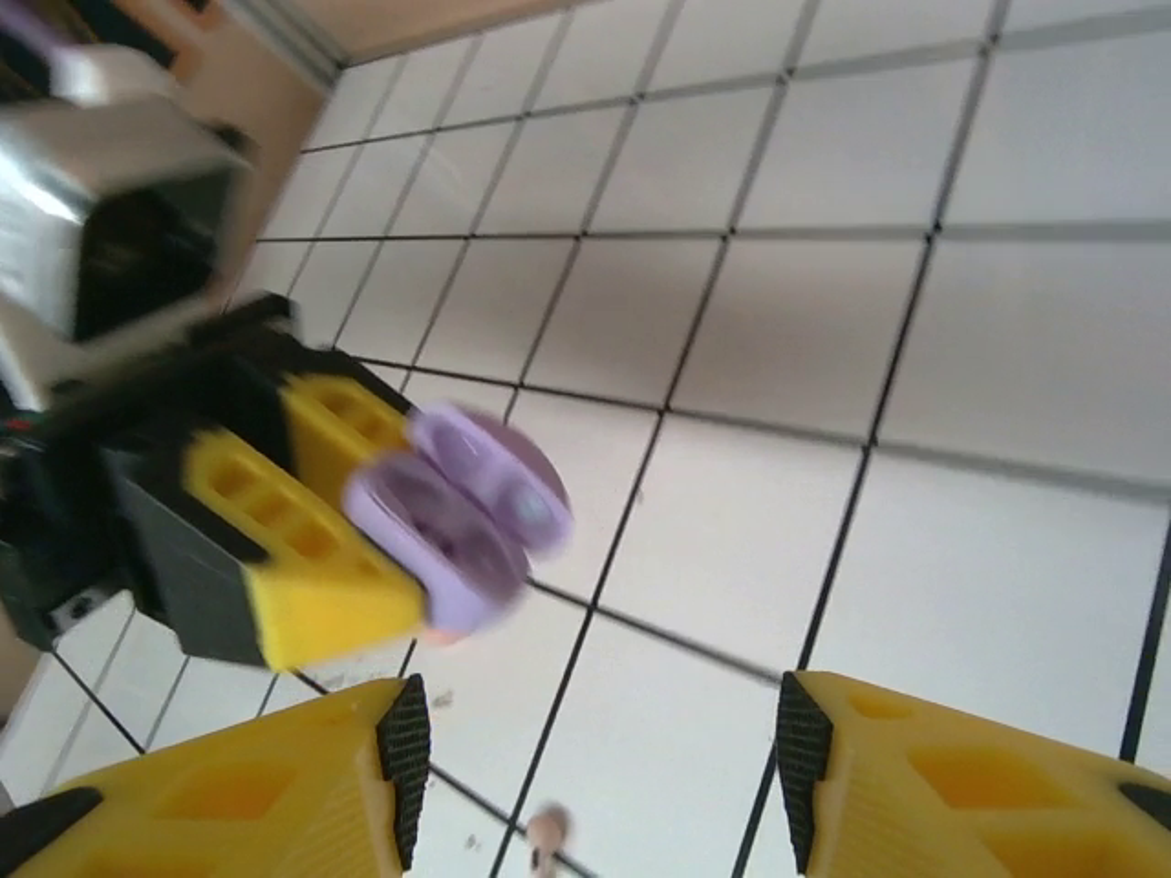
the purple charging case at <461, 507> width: 4.4cm
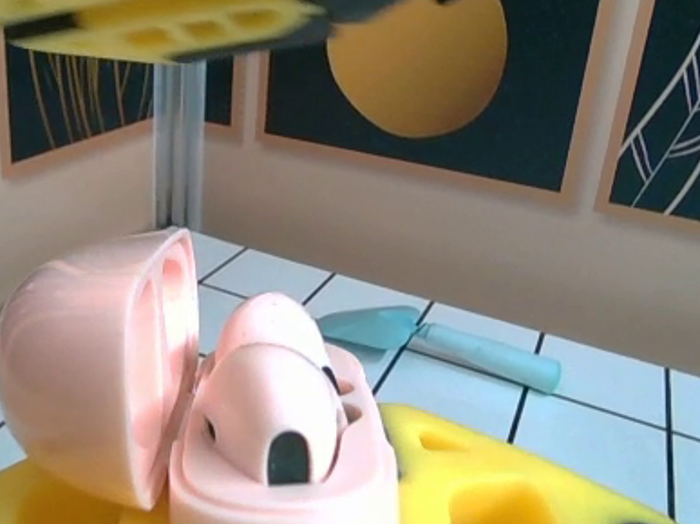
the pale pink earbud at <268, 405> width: 1.3cm
